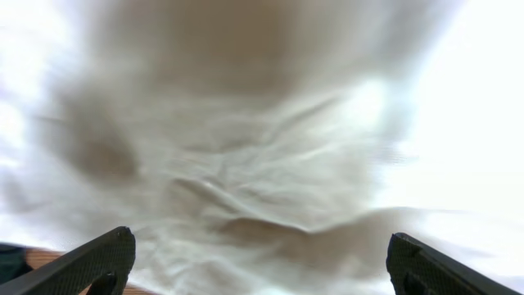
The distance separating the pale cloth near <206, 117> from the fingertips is 54 millimeters.
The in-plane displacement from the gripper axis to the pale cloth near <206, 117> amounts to 23 millimeters to the left and 35 millimeters up.
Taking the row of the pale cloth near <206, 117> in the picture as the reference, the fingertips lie below it.
